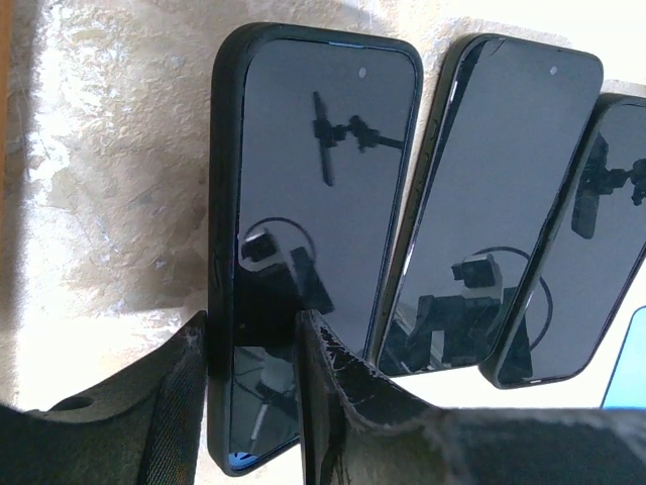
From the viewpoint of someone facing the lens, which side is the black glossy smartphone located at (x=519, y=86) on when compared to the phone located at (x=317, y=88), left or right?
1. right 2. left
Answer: 2
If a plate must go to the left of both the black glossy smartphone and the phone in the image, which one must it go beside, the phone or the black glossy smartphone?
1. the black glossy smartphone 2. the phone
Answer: 2
